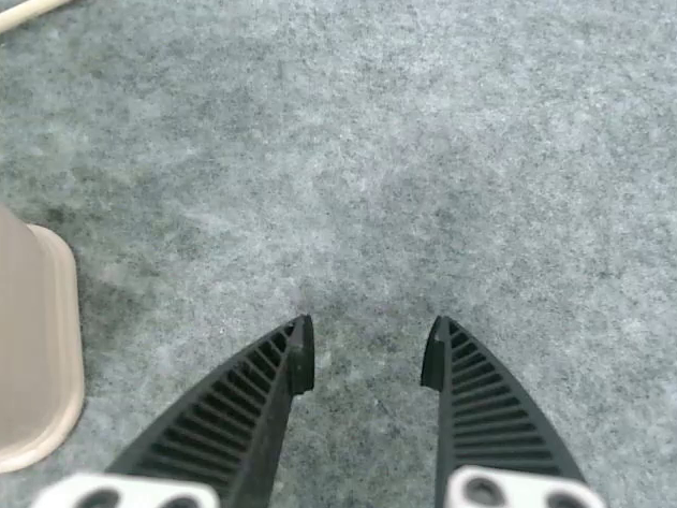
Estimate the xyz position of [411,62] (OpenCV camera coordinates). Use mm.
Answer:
(30, -79, 202)

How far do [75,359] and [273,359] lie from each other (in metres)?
0.065

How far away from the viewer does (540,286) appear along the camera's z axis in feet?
0.563

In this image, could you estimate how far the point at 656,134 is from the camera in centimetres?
20.2

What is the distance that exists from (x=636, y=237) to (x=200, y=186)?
162mm

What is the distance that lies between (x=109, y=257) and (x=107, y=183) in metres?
0.027

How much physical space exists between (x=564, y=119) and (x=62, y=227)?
0.631 feet

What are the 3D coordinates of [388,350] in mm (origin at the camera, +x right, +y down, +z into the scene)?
(16, 31, 157)

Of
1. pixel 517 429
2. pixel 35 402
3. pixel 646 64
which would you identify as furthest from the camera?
pixel 646 64

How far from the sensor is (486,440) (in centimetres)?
8.7

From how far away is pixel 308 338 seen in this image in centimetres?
12.2

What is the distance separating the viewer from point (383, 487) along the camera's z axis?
0.142m

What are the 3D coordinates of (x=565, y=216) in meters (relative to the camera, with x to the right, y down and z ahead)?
(0.085, -0.014, 0.184)

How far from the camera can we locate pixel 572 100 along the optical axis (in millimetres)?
204

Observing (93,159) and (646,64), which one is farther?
(646,64)

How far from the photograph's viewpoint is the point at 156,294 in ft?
0.505

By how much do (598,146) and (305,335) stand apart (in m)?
0.150

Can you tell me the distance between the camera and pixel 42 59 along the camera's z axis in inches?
7.12

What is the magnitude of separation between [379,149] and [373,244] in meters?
0.039

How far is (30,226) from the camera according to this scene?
15.1 cm

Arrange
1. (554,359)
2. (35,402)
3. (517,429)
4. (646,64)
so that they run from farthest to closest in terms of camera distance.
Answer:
(646,64) > (554,359) > (35,402) > (517,429)

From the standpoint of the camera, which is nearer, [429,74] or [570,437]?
[570,437]
